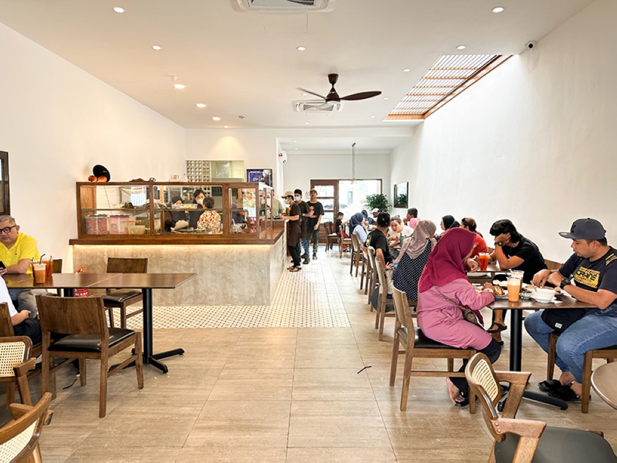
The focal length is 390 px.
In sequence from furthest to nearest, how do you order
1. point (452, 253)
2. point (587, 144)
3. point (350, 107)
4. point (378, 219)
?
point (350, 107) > point (378, 219) > point (587, 144) > point (452, 253)

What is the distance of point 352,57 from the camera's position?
16.9 ft

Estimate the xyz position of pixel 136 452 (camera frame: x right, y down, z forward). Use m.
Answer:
(-1.01, 1.30, 2.31)

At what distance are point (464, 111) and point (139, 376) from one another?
21.6ft

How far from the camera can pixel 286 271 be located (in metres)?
8.26

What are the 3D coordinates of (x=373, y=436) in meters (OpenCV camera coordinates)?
(0.41, 1.29, 2.47)

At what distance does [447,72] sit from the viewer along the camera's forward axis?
21.0ft

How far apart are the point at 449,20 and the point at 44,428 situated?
4955mm

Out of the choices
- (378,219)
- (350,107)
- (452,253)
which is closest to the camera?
(452,253)

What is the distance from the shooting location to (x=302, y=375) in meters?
3.36

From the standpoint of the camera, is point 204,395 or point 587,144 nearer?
point 204,395

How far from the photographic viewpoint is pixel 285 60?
5.19 meters

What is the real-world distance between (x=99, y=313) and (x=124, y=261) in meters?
1.62

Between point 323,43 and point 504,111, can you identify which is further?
point 504,111

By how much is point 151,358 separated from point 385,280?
7.88 ft

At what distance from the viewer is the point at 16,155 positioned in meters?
4.23

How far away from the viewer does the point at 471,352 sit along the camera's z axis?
2.70 m

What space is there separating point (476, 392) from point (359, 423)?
4.47ft

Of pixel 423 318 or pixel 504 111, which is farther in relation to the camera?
pixel 504 111

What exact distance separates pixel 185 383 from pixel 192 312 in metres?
2.09

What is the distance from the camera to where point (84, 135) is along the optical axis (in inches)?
215

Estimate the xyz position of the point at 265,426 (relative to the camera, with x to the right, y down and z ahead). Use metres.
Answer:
(-0.29, 1.28, 2.59)

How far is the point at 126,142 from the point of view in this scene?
671 centimetres
